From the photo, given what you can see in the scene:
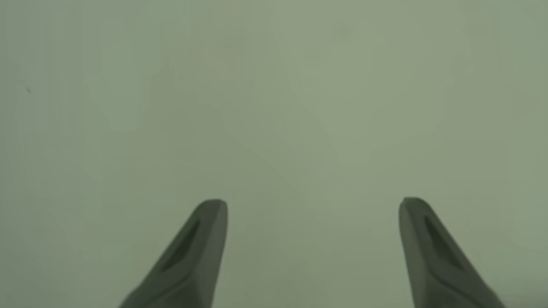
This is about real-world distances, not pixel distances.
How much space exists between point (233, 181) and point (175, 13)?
0.124 metres

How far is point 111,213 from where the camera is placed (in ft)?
1.257

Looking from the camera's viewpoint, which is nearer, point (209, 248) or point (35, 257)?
point (209, 248)

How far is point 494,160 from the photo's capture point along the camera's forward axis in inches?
11.40

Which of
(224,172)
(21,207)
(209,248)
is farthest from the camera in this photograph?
(21,207)

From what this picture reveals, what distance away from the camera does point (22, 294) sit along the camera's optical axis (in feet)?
1.435

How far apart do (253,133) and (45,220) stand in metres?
0.210

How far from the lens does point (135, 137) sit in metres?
0.356

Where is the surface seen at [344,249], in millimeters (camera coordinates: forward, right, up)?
(339, 55, -76)

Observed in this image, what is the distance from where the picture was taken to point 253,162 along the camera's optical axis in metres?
0.337

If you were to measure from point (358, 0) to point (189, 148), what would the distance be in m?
0.163

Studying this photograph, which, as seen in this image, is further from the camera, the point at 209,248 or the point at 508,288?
the point at 508,288

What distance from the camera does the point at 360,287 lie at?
13.61 inches

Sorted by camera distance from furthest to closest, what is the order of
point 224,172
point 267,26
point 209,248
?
point 224,172 → point 267,26 → point 209,248

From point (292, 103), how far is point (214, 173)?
0.084m

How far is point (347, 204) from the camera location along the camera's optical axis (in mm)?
328

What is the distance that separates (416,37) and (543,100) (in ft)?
0.304

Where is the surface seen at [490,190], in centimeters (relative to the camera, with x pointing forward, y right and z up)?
(29.6, 15.3, -2.5)

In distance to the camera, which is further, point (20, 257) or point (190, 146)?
point (20, 257)

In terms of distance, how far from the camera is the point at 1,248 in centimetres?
42.5

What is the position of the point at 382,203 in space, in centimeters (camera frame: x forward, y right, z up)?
(32.1, 8.0, -3.7)

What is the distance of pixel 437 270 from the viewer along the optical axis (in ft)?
0.272

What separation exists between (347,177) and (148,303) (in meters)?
0.252
